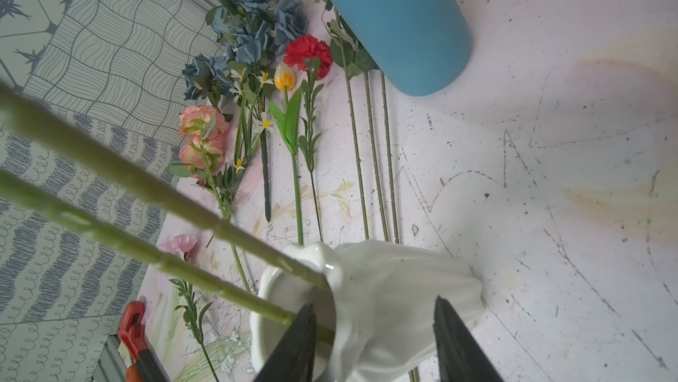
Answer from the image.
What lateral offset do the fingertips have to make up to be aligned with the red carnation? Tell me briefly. About 93 mm left.
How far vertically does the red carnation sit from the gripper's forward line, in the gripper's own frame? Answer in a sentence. Jog 42 mm up.
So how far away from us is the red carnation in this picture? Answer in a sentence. The depth is 392 mm.
